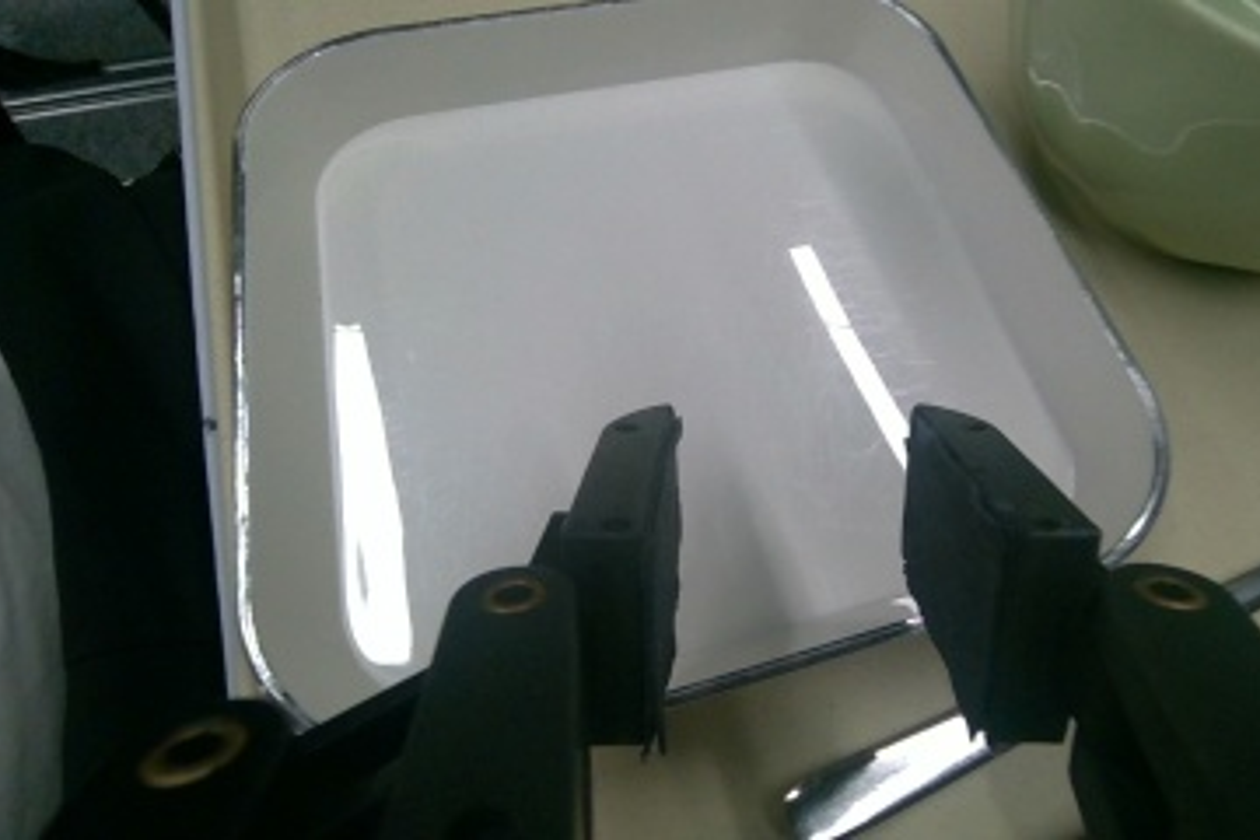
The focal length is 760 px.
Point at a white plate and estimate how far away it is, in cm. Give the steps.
Position in the image: (600, 211)
Edges: (238, 376), (1104, 319)
Size in the image = sqrt((1104 - 238)^2 + (376 - 319)^2) = 868 px
Actual size ≈ 17.7 cm
Depth = focal length * actual size / size in the image = 760 * 17.7 / 868 = 15.5 cm
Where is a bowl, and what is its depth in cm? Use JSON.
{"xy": [1251, 124], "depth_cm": 11.9}
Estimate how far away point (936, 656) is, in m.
0.13
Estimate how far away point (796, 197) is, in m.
0.18
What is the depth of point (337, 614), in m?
0.13
